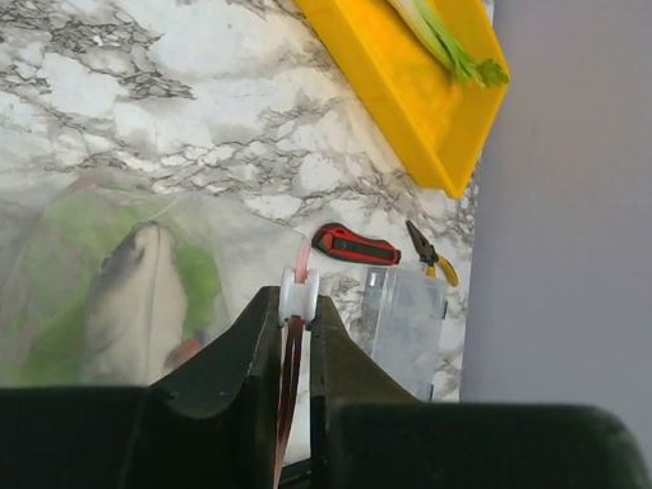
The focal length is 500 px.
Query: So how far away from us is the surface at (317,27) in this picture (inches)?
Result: 21.1 in.
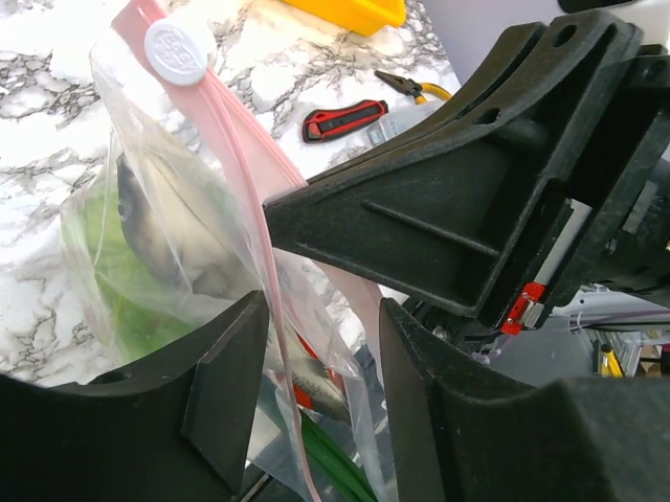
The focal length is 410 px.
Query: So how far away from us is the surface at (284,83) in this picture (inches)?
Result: 19.8 in.
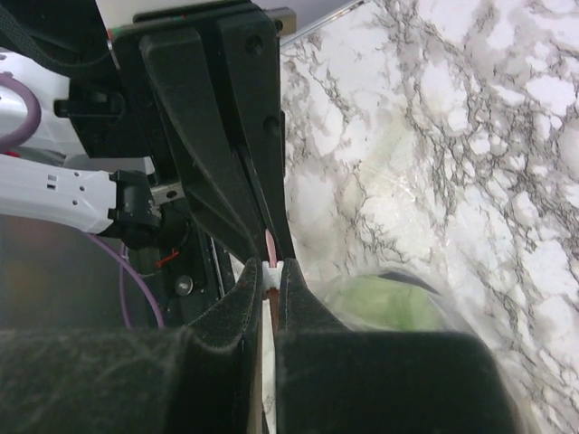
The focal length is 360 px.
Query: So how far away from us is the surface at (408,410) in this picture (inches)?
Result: 1.2 in.
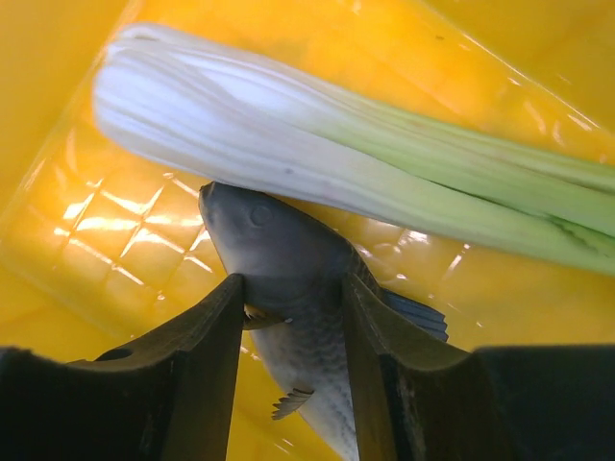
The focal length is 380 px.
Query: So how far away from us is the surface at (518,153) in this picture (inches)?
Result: 6.1 in.
